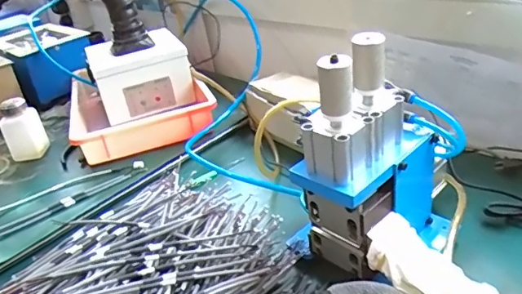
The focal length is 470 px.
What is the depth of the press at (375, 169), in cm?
51.0
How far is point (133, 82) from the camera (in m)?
0.889
